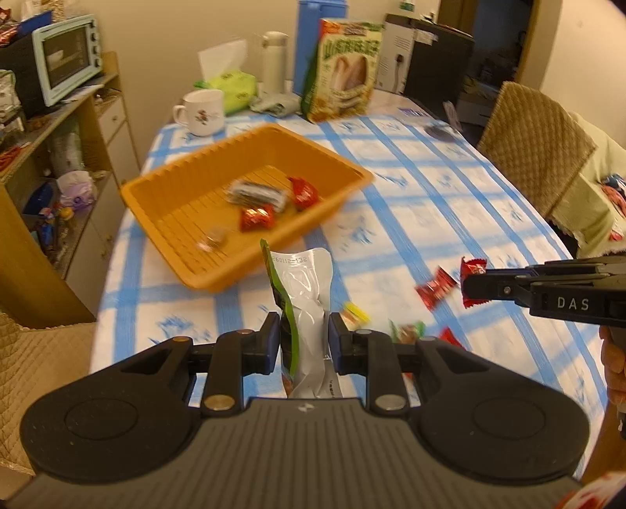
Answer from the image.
Q1. Distance of the blue-checked white cloth seen at (450,212) from the lens? Tell me briefly.
A1. I'd estimate 44.6 centimeters.

Q2. Distance of the plain cream wall seen at (164,43) from the lens? Tell me briefly.
A2. I'd estimate 92.7 centimeters.

Q3. Distance of pixel (401,56) from the lens? Tell me briefly.
A3. I'd estimate 94.3 centimeters.

Q4. Distance of pixel (436,196) from the lens? Tell me briefly.
A4. I'd estimate 47.1 centimeters.

Q5. Distance of pixel (375,364) from the lens? Tell me briefly.
A5. I'd estimate 7.8 centimeters.

